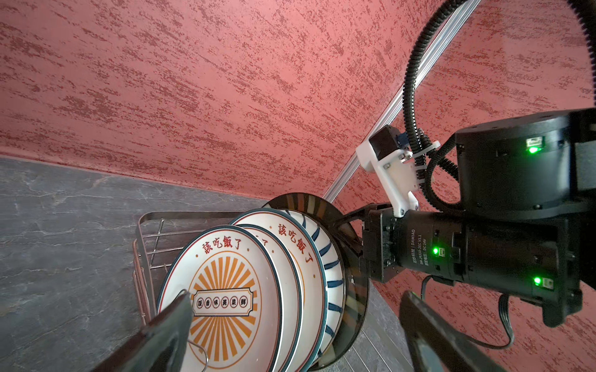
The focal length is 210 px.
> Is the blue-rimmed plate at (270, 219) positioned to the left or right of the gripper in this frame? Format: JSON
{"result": "left"}
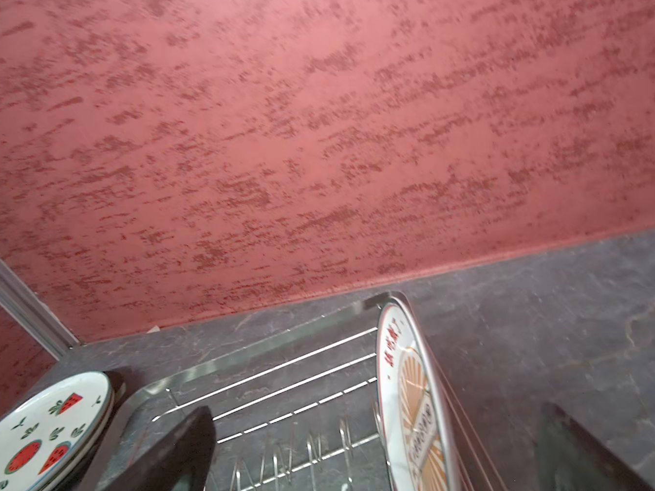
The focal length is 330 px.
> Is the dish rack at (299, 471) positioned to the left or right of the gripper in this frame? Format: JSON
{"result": "left"}
